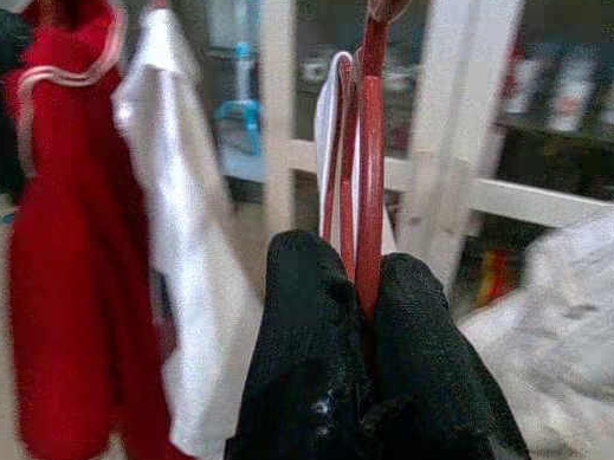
[request] What's the distance from my viewpoint to pixel (x=270, y=292) in centimeters? Say it as you would aloud.
[reply] eight centimetres
[request] What's the distance from my viewpoint to pixel (x=279, y=220) in centimeters? Say it as you would aloud.
[reply] one hundred five centimetres
[request] What's the distance from my viewpoint to pixel (x=271, y=291) in centimeters? Say it as you would aloud.
[reply] eight centimetres
[request] What's the distance from my viewpoint to pixel (x=498, y=187) in centimeters? Say it as you would aloud.
[reply] eighty centimetres
[request] What's the distance from my viewpoint to pixel (x=25, y=98) in centimeters? Say it as you would aloud.
[reply] twenty-nine centimetres
